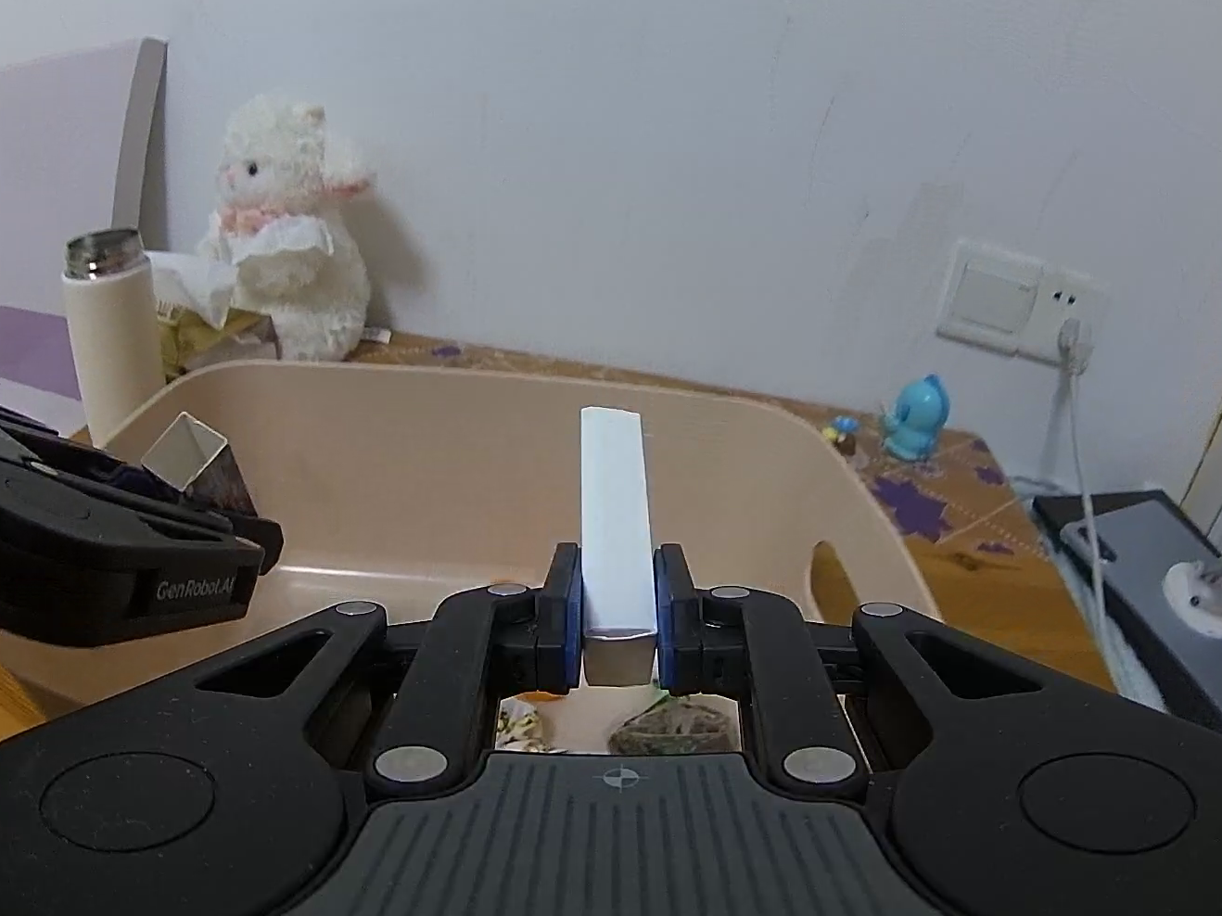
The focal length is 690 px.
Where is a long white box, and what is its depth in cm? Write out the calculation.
Position in the image: (616, 522)
Edge pixels: (580, 547), (654, 545)
Size in the image = sqrt((654 - 580)^2 + (547 - 545)^2) = 74 px
Actual size ≈ 1.4 cm
Depth = focal length * actual size / size in the image = 690 * 1.4 / 74 = 13.1 cm
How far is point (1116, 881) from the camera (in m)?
0.03
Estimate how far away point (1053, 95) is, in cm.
46.3
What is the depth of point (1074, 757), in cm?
5.0
